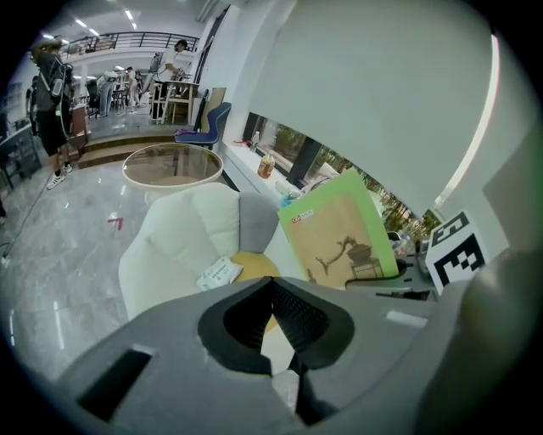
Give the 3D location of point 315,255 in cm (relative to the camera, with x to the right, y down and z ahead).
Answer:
(7.2, 6.9, 20.6)

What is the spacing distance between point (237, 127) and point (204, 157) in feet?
2.299

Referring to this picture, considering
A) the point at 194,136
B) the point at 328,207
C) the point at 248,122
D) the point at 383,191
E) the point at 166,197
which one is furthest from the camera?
the point at 248,122

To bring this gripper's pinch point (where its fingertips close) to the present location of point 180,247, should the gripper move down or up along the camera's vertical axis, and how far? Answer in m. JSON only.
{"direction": "down", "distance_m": 0.074}

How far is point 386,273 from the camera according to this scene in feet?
0.448

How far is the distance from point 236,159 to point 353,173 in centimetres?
119.1

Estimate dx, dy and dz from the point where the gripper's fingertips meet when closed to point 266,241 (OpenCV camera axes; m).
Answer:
(-0.040, 0.096, 0.585)

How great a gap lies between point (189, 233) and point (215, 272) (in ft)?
0.654

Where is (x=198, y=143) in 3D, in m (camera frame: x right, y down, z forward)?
(-0.689, -0.669, 1.015)

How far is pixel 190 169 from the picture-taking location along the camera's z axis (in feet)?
3.065

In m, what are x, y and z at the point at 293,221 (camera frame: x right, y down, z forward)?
(0.037, 0.012, 0.228)

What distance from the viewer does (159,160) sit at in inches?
29.58

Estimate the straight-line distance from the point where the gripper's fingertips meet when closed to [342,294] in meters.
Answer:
0.055

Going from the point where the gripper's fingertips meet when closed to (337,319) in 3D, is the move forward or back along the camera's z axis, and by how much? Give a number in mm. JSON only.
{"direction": "back", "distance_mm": 63}

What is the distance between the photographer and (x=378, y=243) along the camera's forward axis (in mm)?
146

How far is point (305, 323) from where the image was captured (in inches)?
2.56

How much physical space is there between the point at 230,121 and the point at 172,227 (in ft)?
4.370

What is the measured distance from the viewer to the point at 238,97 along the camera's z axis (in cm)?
105.8

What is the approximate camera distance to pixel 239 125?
1.280 metres

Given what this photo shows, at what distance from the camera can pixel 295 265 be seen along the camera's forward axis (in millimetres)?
598

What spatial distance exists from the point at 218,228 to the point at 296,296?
0.560 m

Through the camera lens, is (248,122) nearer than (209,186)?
No

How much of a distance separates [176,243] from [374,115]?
3.619 feet

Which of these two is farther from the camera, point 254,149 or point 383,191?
point 254,149

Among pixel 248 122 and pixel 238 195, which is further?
pixel 248 122

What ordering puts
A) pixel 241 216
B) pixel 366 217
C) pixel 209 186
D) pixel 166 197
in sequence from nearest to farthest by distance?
pixel 366 217 < pixel 166 197 < pixel 209 186 < pixel 241 216

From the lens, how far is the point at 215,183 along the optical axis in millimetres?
589
